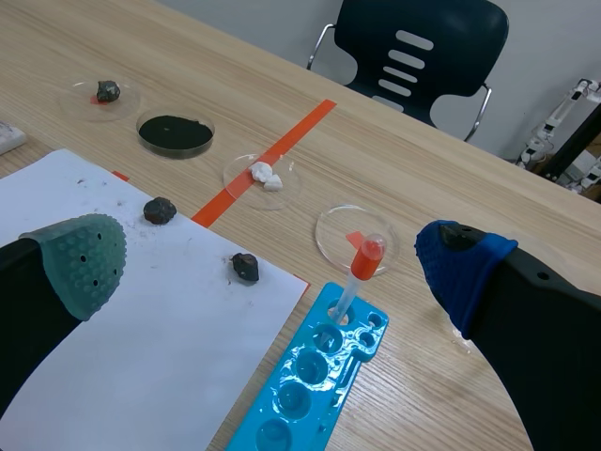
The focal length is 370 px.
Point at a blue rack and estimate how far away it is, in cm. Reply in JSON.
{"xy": [309, 386], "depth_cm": 20.5}
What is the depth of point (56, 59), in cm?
48.0
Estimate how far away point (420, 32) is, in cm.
97.9
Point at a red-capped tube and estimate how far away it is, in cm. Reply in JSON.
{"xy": [362, 268], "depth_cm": 19.1}
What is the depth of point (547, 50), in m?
1.344
